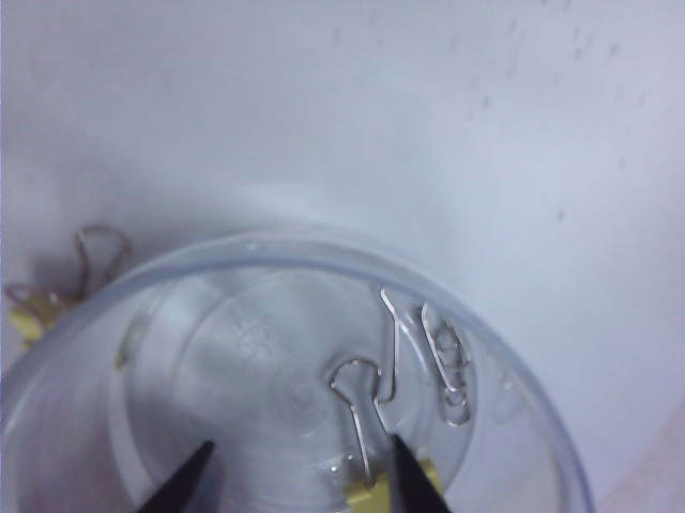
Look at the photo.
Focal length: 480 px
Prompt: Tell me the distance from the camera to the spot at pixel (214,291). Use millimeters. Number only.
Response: 131

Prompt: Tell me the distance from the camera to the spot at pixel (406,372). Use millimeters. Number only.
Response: 136

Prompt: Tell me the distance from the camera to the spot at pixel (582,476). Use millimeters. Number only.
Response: 141

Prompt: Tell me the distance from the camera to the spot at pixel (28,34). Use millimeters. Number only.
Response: 124

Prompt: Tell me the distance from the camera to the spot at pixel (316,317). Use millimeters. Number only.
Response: 133

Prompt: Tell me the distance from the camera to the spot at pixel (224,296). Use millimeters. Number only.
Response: 131

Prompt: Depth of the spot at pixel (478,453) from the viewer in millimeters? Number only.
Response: 140

